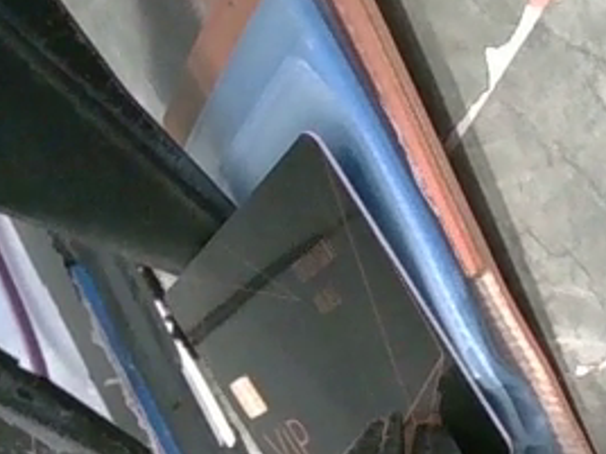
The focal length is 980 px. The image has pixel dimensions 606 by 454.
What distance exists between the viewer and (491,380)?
0.429 ft

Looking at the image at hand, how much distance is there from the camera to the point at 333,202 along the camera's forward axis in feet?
0.482

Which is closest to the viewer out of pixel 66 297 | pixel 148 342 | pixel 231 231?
pixel 231 231

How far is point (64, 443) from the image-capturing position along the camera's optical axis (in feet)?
0.503

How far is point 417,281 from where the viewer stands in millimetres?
136

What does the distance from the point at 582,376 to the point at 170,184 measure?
8.9cm

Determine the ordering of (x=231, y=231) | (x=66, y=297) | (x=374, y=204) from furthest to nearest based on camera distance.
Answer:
1. (x=66, y=297)
2. (x=231, y=231)
3. (x=374, y=204)

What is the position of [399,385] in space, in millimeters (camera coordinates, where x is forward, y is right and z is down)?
(152, 15, 25)

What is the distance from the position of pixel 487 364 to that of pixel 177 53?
0.370 ft

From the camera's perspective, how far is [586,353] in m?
0.122

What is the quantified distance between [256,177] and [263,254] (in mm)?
13

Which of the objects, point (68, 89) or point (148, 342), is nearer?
point (68, 89)

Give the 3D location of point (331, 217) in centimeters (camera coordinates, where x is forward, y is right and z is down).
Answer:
(14.9, 0.5, -0.1)

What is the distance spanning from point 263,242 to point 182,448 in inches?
6.63

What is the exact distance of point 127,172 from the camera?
0.187 meters

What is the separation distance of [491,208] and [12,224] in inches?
13.55

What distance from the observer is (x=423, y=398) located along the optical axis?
0.147m

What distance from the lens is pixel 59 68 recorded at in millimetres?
179

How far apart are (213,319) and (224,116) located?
0.045 m

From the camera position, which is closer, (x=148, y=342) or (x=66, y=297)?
(x=148, y=342)

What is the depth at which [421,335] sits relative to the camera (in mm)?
141

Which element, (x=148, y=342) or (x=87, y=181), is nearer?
(x=87, y=181)

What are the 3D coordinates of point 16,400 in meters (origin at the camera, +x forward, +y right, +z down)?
(0.150, -0.042, 0.026)
